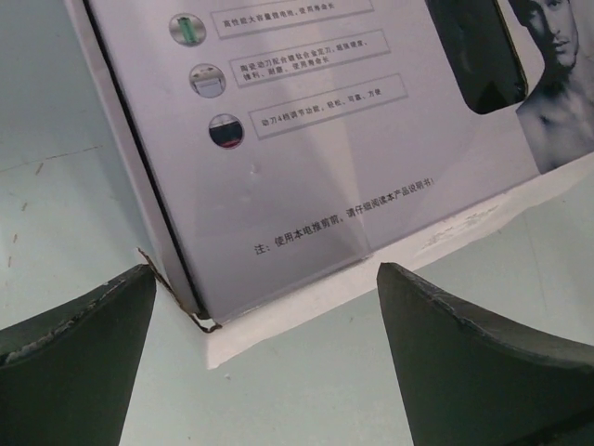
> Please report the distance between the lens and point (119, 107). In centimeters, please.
13.5
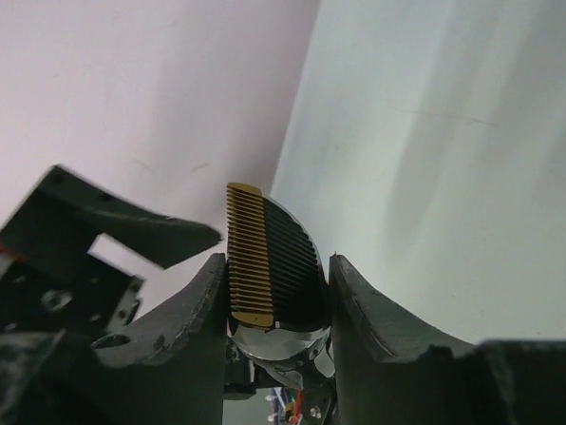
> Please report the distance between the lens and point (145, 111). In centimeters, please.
66.0
